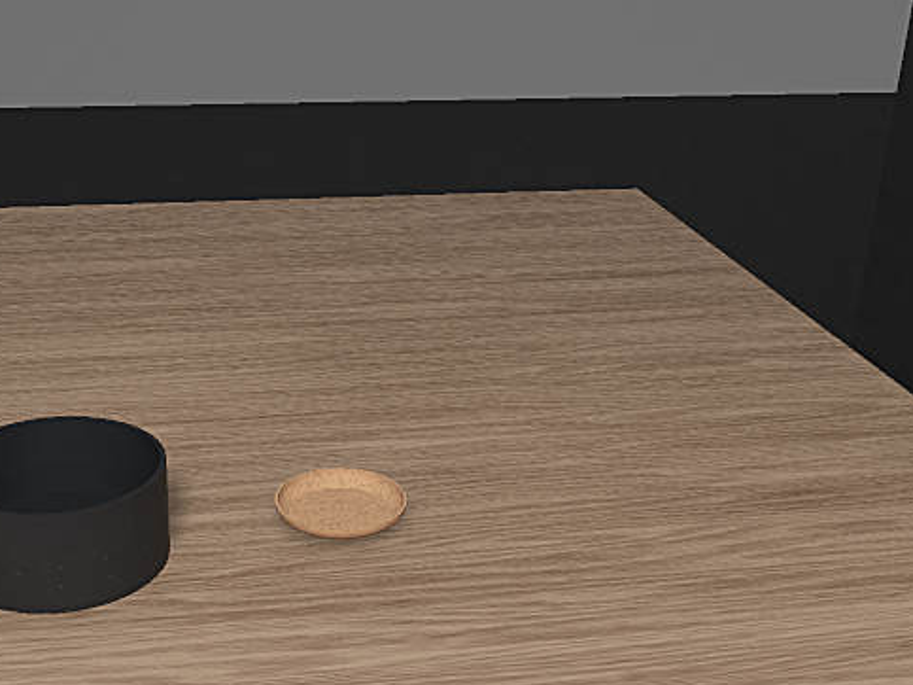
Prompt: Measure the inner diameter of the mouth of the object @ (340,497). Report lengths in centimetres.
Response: 5

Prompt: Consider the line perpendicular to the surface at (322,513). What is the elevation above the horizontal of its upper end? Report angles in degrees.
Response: 90

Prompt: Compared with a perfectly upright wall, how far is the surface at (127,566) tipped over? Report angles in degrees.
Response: 1

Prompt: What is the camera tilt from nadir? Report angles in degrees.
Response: 68

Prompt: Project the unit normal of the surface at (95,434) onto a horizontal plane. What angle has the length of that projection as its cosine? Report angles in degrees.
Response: 0

